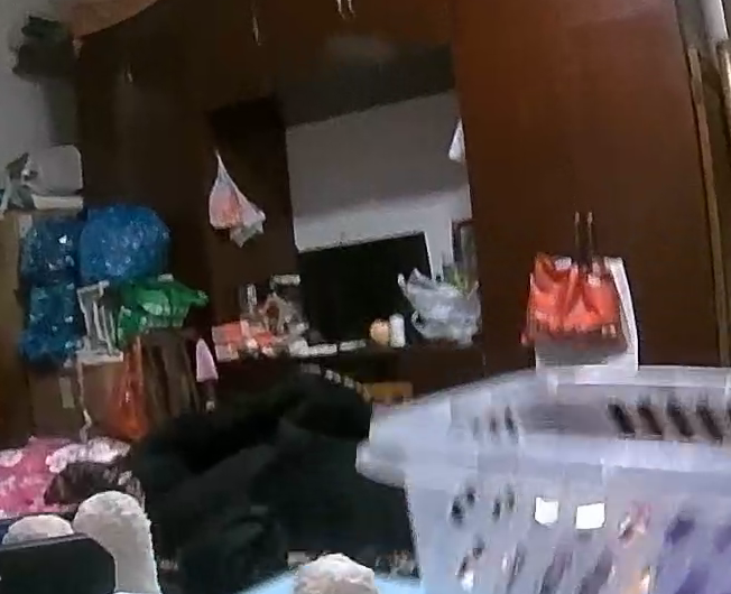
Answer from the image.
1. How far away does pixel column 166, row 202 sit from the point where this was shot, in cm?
About 344.3 centimeters
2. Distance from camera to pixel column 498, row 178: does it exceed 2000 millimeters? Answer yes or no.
Yes
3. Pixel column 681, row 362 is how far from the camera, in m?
About 2.363 meters
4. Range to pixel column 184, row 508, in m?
About 1.300 meters
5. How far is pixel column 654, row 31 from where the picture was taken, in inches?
About 92.6 inches
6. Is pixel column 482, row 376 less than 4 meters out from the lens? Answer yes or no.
Yes
